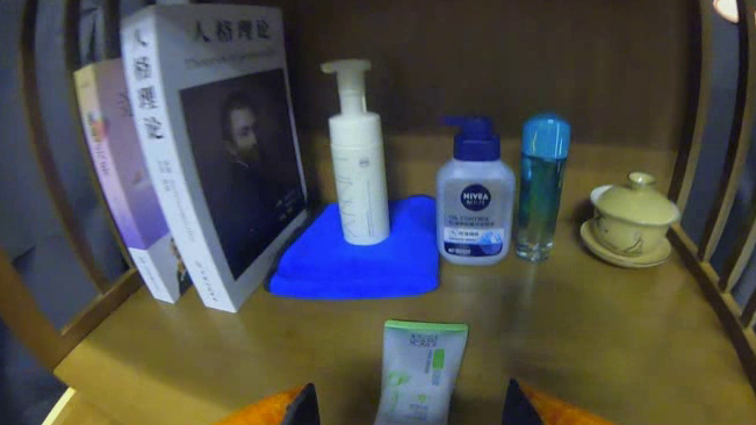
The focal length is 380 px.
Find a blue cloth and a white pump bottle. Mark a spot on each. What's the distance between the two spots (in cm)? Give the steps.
Blue cloth: pixel (332, 269), depth ≈ 28.7 cm
White pump bottle: pixel (358, 161), depth ≈ 28.8 cm
Offset across the image ≈ 9.8 cm
Depth offset = 28.8 - 28.7 = 0.1 cm
Straight-line distance = √(offset across the image² + depth offset²) = √(9.8² + 0.1²) = 9.8 cm
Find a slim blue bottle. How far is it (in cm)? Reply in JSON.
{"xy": [544, 132], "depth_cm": 25.1}
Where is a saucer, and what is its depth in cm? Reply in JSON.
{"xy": [611, 258], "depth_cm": 29.3}
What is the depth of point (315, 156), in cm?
39.3
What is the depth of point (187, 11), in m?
0.167
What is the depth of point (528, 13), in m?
0.277
